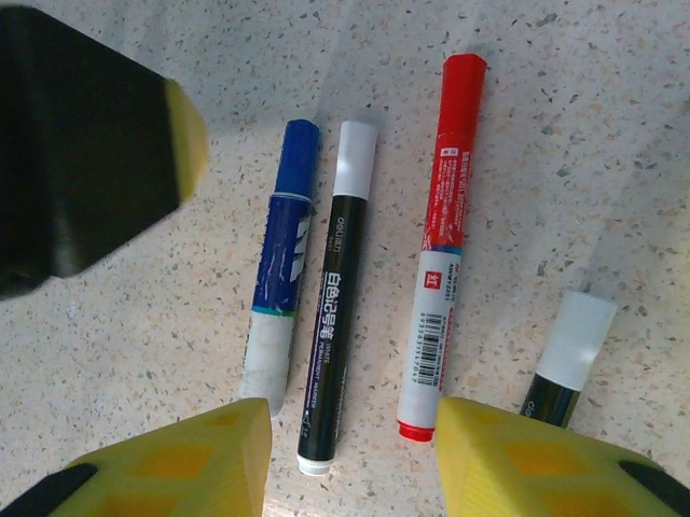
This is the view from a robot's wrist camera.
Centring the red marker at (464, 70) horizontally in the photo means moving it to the left.
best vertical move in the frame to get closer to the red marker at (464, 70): up
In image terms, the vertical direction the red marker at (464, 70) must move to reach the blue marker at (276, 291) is down.
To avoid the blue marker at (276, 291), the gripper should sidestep right.
